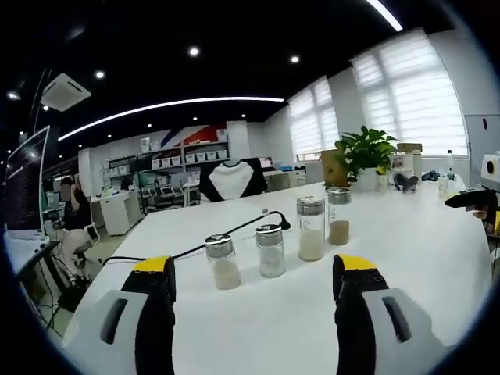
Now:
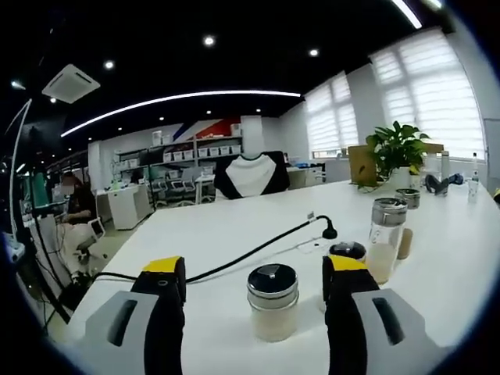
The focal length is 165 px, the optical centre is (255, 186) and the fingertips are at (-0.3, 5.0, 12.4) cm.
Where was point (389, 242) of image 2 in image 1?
[319, 229]
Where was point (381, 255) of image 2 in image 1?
[311, 240]
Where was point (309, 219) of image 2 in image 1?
[264, 214]
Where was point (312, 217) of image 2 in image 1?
[266, 212]
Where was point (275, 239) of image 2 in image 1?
[234, 229]
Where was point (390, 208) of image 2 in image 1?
[308, 203]
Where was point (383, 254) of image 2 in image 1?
[313, 239]
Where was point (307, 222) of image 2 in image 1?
[261, 216]
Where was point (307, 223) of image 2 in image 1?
[261, 217]
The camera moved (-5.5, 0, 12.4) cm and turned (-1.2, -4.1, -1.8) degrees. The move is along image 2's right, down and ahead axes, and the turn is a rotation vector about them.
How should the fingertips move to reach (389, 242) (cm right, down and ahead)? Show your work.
Same point in image 1: (319, 229)
Lens distortion: too large to triangulate
Estimated depth ≈ 15.1 cm
Right of the camera ≈ 17.3 cm
Down from the camera ≈ 7.3 cm
Offset = (right, down, depth) - fingertips = (17.3, 7.3, 15.1) - (-0.3, 5.0, 12.4) = (17.6, 2.3, 2.7) cm
Between the fingers? no
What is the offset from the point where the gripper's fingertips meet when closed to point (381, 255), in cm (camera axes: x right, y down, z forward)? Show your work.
Same point in image 1: (311, 240)
Lens distortion: too large to triangulate
Estimated depth ≈ 15.7 cm
Right of the camera ≈ 16.8 cm
Down from the camera ≈ 9.2 cm
Offset = (right, down, depth) - fingertips = (16.8, 9.2, 15.7) - (-0.3, 5.0, 12.4) = (17.1, 4.2, 3.3) cm
Between the fingers? no
